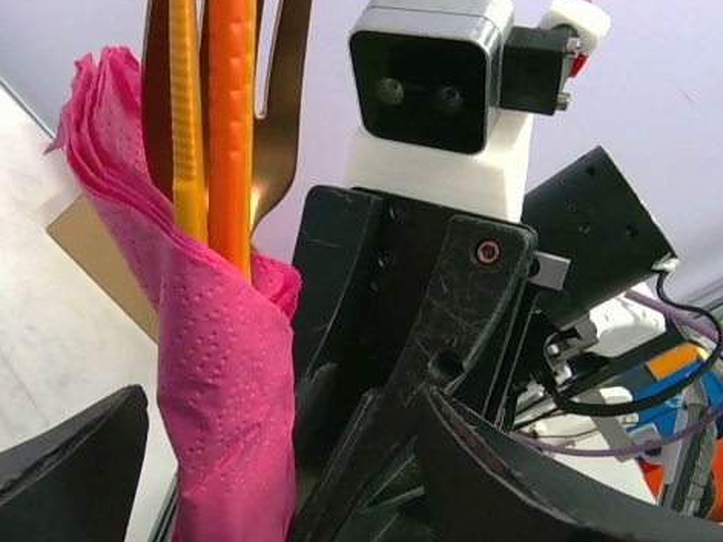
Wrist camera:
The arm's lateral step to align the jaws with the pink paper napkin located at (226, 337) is 0.6 cm to the left.
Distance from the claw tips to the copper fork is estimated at 7.1 cm.
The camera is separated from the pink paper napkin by 9.0 cm.
